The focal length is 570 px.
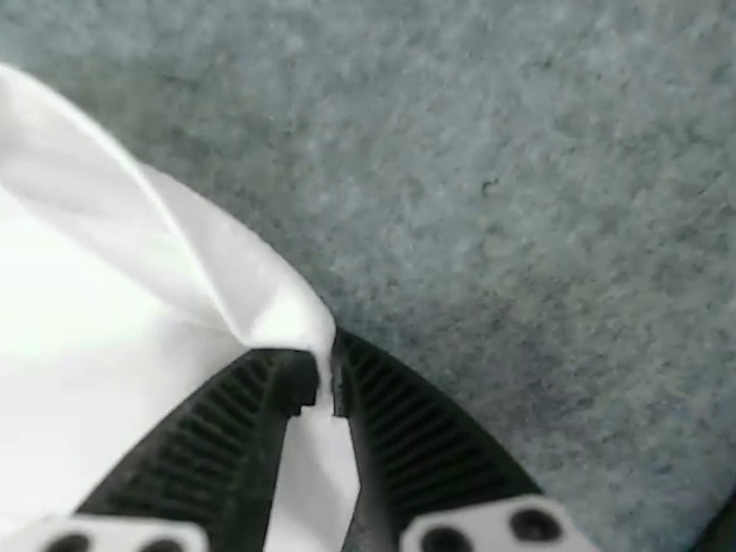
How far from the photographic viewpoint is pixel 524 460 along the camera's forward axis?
135 millimetres

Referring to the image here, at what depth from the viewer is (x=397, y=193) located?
0.362 feet

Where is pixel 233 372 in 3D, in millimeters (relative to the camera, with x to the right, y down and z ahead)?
(-25, 18, 107)

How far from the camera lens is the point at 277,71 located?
10.1cm

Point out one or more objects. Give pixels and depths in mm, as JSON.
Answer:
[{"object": "white shirt", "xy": [61, 286], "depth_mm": 112}]

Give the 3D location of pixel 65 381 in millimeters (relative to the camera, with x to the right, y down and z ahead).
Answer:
(-62, 22, 117)

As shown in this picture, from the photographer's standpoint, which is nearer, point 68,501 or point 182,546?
point 182,546

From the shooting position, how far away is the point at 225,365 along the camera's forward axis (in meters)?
0.120

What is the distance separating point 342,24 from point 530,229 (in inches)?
2.08

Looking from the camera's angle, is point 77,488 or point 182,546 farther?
point 77,488

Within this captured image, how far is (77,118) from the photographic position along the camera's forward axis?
0.315 ft

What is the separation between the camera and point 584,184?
11.2 cm

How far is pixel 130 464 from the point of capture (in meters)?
0.087

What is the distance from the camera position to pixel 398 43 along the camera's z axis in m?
0.101

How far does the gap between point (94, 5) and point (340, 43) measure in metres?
0.042

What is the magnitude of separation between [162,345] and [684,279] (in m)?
0.109

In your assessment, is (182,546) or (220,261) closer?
(182,546)

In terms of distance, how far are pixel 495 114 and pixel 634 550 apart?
0.115m
